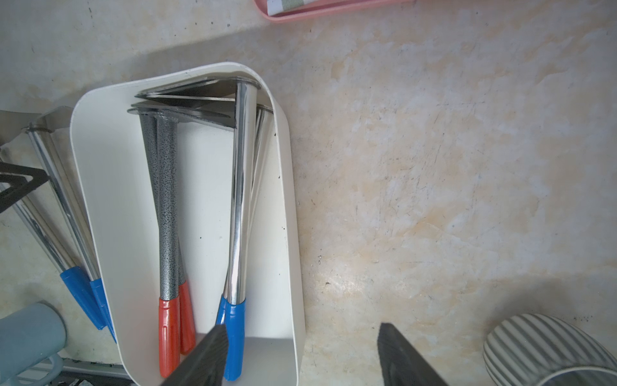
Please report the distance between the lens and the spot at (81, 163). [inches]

About 9.7 inches.

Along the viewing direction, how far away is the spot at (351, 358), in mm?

About 312 millimetres.

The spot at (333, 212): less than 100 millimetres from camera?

Nope.

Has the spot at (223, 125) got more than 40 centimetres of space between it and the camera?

Nope.

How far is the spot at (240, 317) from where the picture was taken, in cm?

About 26.8 centimetres.

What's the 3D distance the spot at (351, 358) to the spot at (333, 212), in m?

About 0.202 metres.

